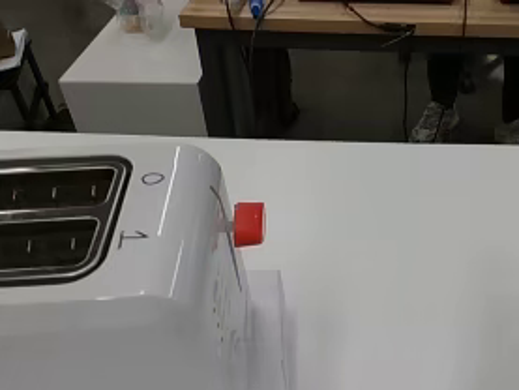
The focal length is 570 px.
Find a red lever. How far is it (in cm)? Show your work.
Position in the image: (248, 220)
Edges: (250, 203), (250, 244)
Span in pixels = 244 - 203 = 41 px
True span ≈ 2.8 cm
Distance = focal length · true span / span in pixels = 570 · 2.8 / 41 = 38.9 cm
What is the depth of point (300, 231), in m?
0.654
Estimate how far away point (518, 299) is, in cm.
57.0
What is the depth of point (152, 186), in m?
0.345
